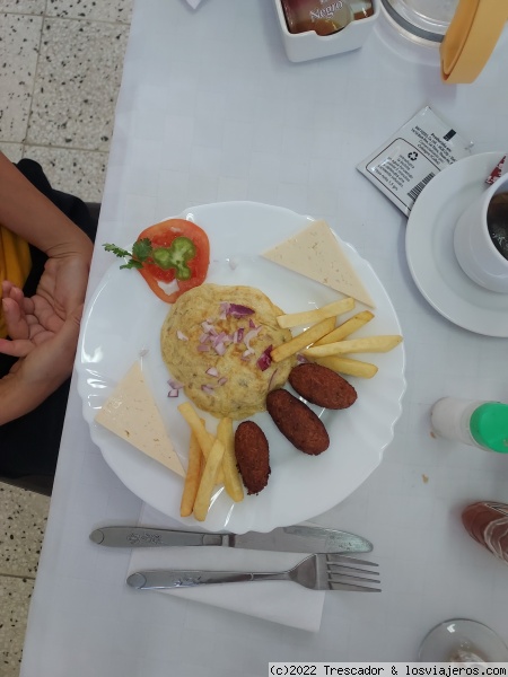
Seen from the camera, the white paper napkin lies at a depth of 60 cm.
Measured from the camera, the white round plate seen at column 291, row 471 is 59 cm away.
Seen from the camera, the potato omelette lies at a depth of 61 cm.
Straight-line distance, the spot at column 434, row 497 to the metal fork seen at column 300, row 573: 12 cm.
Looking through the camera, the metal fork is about 61 cm away.
